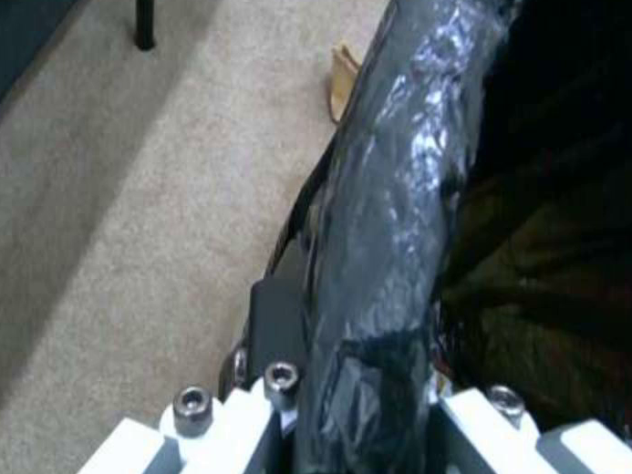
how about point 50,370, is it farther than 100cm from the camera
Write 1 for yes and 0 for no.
0

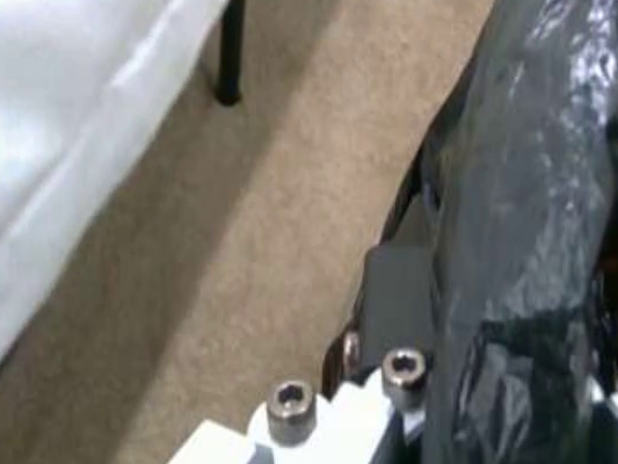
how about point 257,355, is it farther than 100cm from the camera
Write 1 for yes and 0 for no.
0

